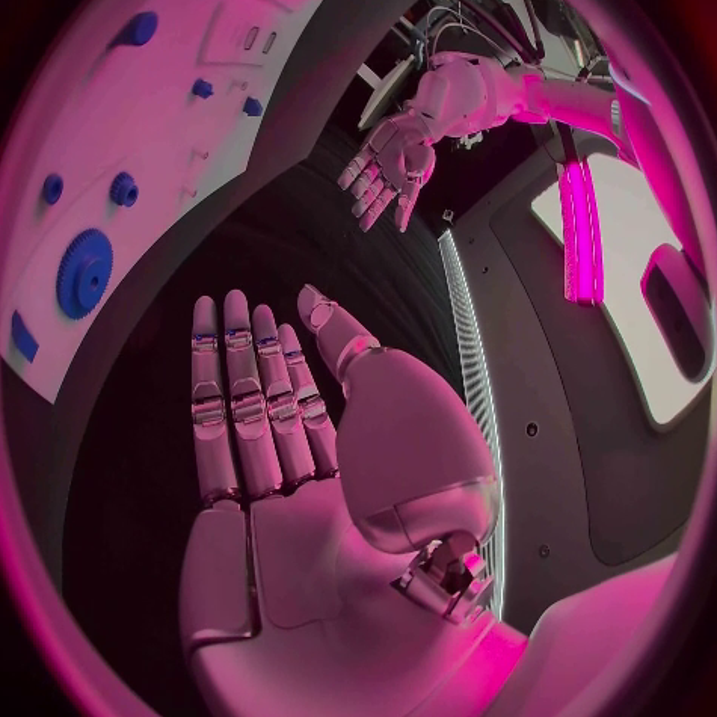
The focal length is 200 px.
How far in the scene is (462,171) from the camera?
193.0 cm

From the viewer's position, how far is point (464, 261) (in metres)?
1.95

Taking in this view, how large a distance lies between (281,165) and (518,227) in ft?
7.21

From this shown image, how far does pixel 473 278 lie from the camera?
1.78 metres

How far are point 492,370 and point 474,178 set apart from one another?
204.6 centimetres

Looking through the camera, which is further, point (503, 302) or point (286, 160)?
point (503, 302)

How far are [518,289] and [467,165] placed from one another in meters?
1.54

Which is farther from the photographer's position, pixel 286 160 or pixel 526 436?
pixel 526 436

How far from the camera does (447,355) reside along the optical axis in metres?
1.32

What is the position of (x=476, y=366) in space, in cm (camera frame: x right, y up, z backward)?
(90.3, -4.6, -141.3)

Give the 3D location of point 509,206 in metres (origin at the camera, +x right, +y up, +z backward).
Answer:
(1.703, 1.367, -1.677)

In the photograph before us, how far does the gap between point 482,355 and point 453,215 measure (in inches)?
68.79

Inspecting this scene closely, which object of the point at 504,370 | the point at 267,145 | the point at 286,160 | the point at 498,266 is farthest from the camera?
the point at 498,266

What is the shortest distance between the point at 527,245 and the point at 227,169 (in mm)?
2171

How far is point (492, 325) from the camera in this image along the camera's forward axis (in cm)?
144.6

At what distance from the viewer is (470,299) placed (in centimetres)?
172.1

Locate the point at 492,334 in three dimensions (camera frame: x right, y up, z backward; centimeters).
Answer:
(107.7, 15.4, -142.5)

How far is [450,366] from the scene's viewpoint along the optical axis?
1.30m

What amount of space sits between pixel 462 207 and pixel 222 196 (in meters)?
2.86

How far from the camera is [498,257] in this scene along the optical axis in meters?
1.60

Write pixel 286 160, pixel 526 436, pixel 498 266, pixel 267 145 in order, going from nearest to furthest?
pixel 267 145
pixel 286 160
pixel 526 436
pixel 498 266

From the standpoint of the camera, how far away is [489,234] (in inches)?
70.14

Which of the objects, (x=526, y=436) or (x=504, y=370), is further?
(x=504, y=370)
